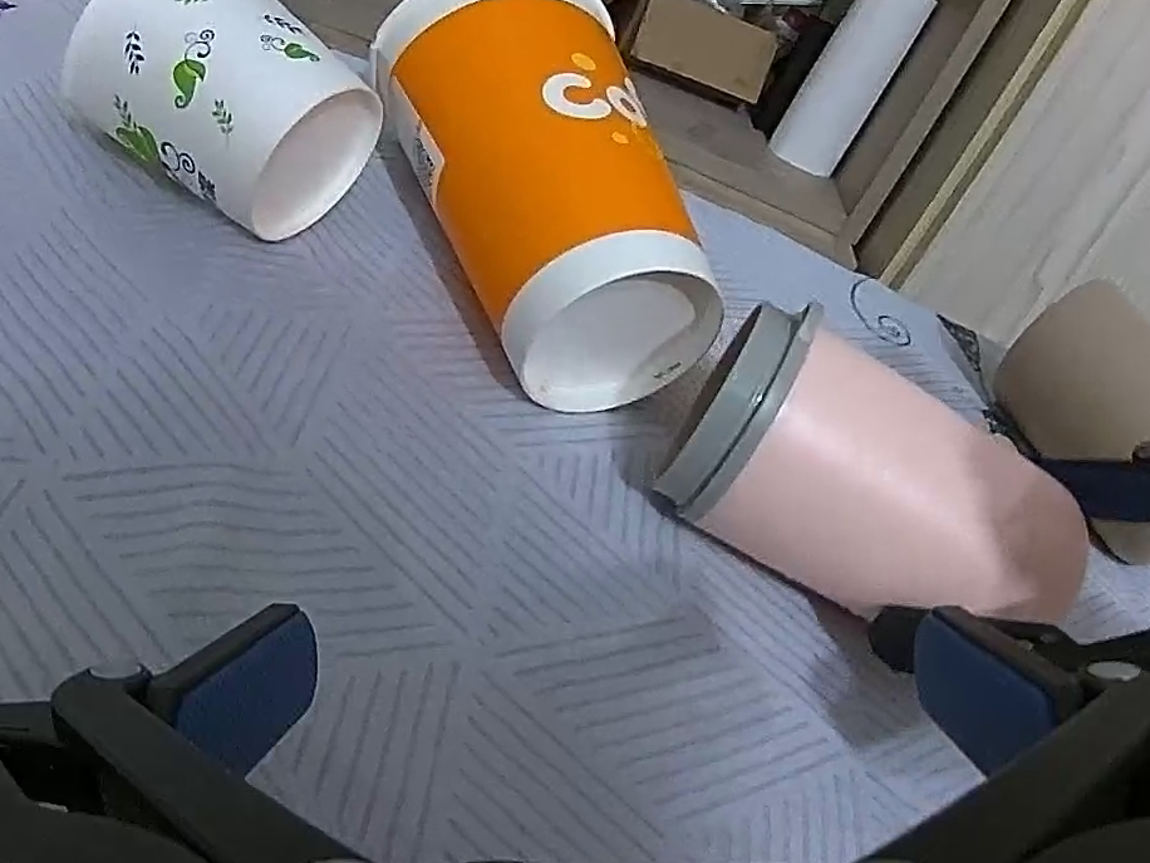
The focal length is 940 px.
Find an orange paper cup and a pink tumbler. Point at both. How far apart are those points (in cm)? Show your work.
Orange paper cup: pixel (516, 114), depth ≈ 27.4 cm
Pink tumbler: pixel (816, 461), depth ≈ 23.8 cm
Gap in the image plane ≈ 13.1 cm
Depth gap = 27.4 − 23.8 = 3.6 cm
Total distance = √(gap in the image plane² + depth gap²) = √(13.1² + 3.6²) = 13.6 cm
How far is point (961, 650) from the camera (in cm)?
12.3
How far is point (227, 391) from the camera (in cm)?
22.8
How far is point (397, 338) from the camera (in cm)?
27.5
